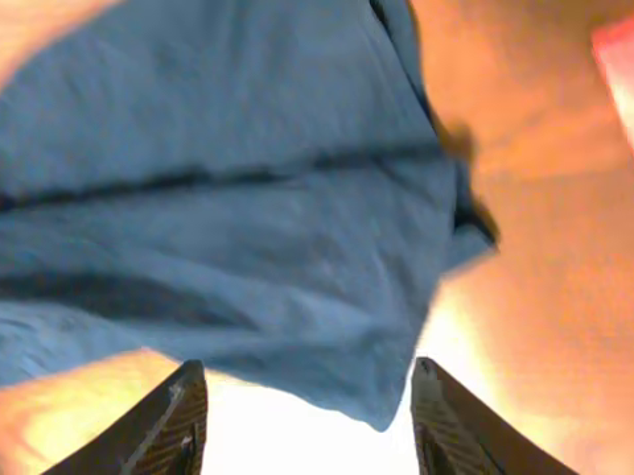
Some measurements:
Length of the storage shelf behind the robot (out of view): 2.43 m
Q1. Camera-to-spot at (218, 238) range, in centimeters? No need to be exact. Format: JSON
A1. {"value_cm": 36}

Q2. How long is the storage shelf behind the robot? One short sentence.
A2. The storage shelf is 2.43 m long.

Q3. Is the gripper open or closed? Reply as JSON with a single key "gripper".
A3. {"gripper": "open"}

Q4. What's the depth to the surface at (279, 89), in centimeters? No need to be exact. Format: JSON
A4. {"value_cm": 34}

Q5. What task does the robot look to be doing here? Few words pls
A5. Handling or folding fabric

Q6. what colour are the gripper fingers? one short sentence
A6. The gripper fingers are black.

